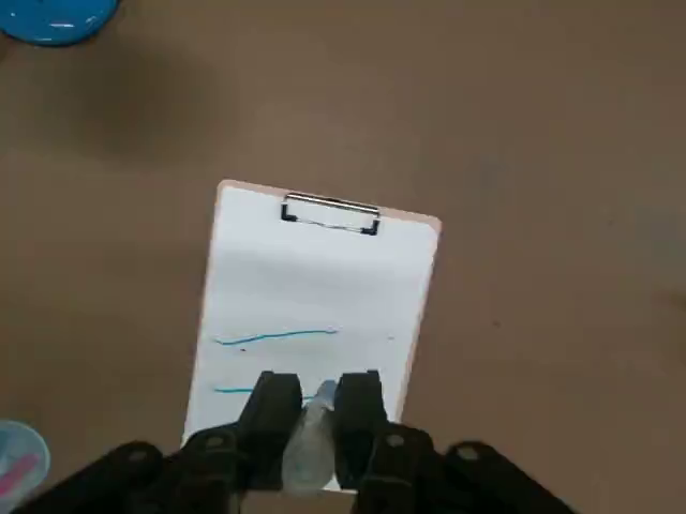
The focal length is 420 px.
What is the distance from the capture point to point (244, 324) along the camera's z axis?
0.413m

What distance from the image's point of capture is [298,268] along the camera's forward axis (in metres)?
0.409

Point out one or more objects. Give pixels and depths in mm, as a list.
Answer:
- white paper (322,290): 414 mm

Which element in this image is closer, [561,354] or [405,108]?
[405,108]

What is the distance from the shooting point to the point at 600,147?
0.425m

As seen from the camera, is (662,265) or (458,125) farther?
(662,265)

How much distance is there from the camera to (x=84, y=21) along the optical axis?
0.355m

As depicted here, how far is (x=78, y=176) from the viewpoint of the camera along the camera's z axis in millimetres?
381

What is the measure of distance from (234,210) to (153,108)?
11.7 cm

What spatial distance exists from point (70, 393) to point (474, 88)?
0.501 meters

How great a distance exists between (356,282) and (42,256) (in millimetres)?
299

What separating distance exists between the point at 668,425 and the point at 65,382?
66.2 centimetres

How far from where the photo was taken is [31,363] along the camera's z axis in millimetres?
401

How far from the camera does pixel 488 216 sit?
0.424m

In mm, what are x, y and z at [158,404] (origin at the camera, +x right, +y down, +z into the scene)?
(-191, 145, 419)

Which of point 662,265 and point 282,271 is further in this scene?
point 662,265

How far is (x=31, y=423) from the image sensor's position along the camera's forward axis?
1.345 feet

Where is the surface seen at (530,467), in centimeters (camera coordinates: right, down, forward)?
(21.1, 23.7, 47.2)
